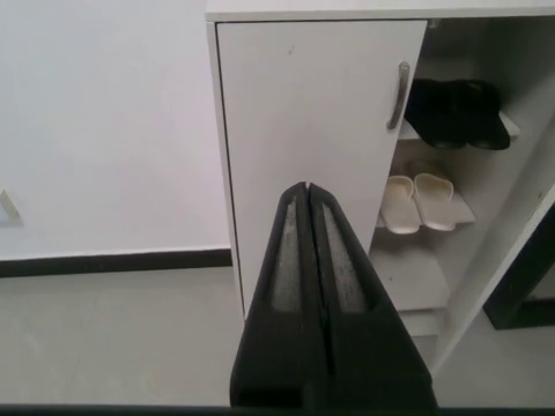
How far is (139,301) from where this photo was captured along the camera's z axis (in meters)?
1.109

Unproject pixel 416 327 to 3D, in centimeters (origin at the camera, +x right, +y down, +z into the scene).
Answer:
(38.2, 32.9, 103.1)

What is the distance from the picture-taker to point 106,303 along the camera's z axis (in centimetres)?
110.1

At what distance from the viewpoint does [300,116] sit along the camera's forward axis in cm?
53.2

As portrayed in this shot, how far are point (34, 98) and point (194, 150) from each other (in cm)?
35.0

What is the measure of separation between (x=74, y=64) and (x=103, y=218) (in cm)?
43.3

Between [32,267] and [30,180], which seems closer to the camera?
[30,180]

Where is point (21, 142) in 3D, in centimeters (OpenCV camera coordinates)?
(-58.8, -15.0, 85.8)

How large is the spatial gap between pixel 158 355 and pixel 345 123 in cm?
80.0

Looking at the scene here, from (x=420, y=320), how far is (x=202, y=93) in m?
0.835

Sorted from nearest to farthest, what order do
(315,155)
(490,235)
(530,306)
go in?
(315,155) < (490,235) < (530,306)

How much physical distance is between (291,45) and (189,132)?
0.473 m

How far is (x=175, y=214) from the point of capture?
1053mm

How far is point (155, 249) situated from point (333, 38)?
2.852ft

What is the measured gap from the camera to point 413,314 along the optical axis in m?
1.063

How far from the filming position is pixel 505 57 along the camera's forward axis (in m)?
0.727

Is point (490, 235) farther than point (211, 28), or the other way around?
point (490, 235)

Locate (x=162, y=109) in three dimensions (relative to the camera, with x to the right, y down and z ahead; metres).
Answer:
(-0.255, -0.219, 0.835)

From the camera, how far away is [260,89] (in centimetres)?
49.5

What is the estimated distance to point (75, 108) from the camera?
81.5 centimetres

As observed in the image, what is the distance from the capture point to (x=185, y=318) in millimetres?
1074

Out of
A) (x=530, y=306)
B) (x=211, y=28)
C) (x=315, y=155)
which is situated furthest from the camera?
(x=530, y=306)

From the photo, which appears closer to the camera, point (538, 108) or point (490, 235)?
point (538, 108)
